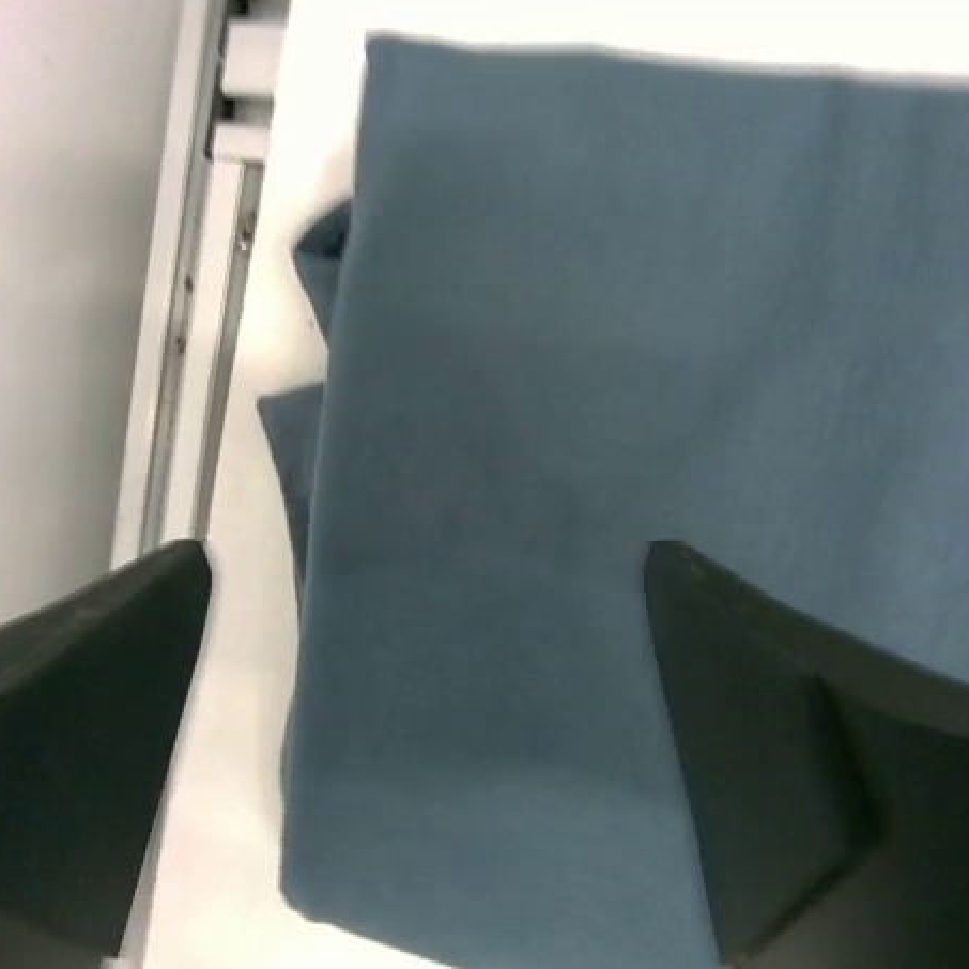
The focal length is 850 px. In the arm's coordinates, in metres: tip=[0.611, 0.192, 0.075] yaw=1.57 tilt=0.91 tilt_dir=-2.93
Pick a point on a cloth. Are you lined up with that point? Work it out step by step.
Cloth: pixel (781, 321)
Spot straight below the gripper: (502, 526)
Offset right in the picture ≈ 0.069 m
Offset up in the picture ≈ 0.050 m
Picture right, in the arm's axes = (cos(yaw), sin(yaw)) = (cos(1.57), sin(1.57)) = (0.001, 1.000)
Picture up, in the arm's axes = (-sin(yaw), cos(yaw)) = (-1.000, 0.001)
Move = offset right · picture right + offset up · picture up = 0.069 · (0.001, 1.000) + 0.050 · (-1.000, 0.001) = (-0.050, 0.069) m
New position = tip + move = (0.611, 0.192) + (-0.050, 0.069) = (0.561, 0.261) m
Distance to move = √((-0.050)² + 0.069²) = 0.085 m
Lined up (within 0.02 m)? 0.085 ≥ 0.02, so no
